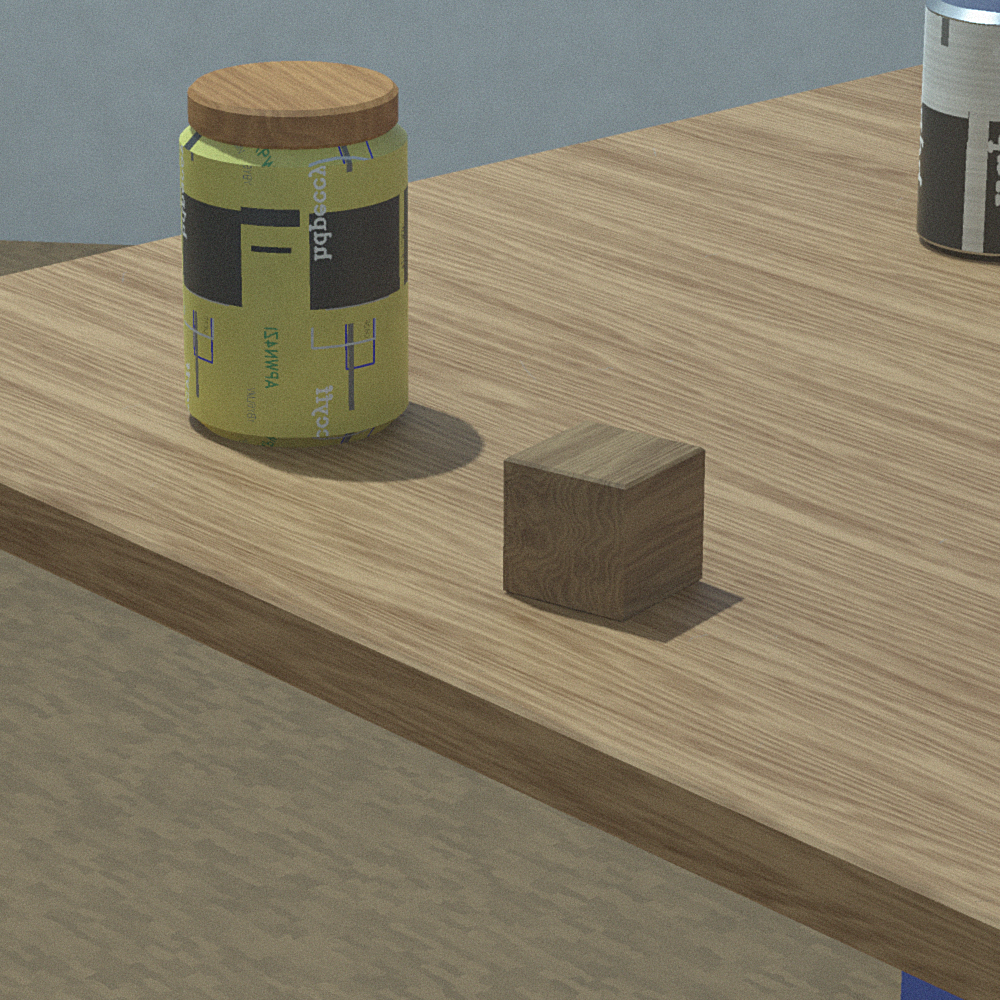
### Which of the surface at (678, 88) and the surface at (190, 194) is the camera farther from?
surface at (678, 88)

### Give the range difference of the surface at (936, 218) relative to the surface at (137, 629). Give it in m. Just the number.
-1.99

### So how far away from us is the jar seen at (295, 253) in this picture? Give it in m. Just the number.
1.46

